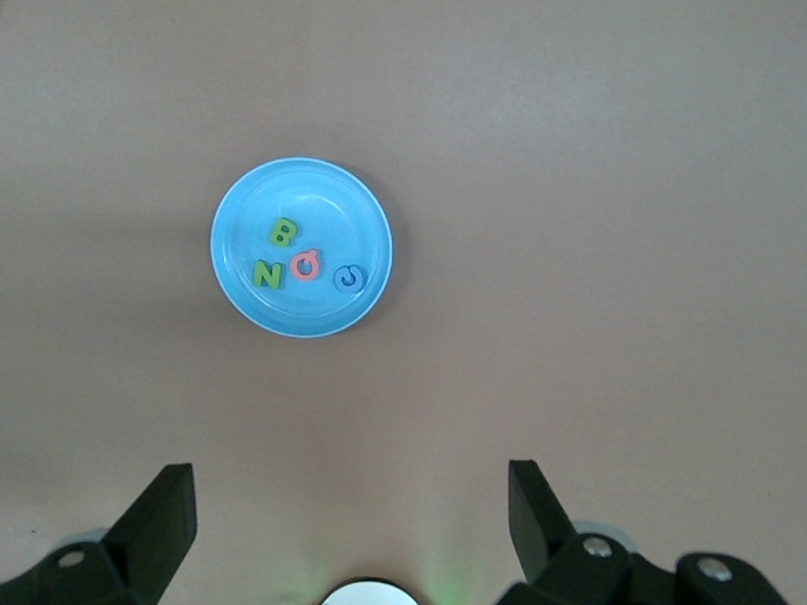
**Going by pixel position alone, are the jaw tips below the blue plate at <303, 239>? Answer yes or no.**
Yes.

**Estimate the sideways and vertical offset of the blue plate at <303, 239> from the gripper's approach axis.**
Shift 3.1 inches to the left and 2.0 inches up.

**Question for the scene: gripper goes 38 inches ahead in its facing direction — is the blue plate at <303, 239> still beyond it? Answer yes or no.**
no

